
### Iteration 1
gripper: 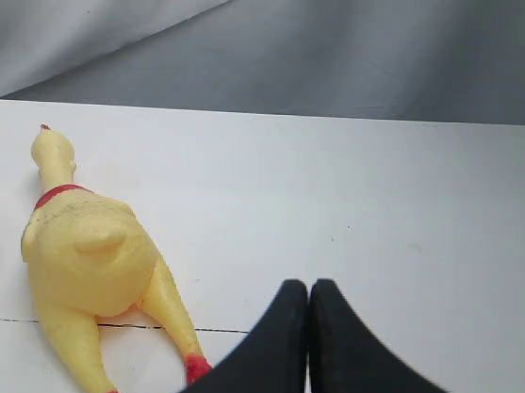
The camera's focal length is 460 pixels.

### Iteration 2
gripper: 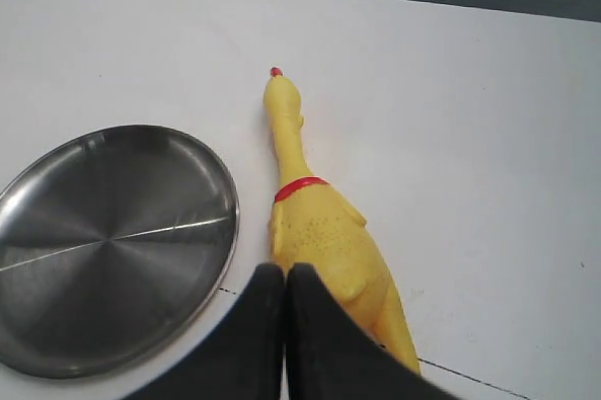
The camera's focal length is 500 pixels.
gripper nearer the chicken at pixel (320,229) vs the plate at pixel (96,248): the chicken
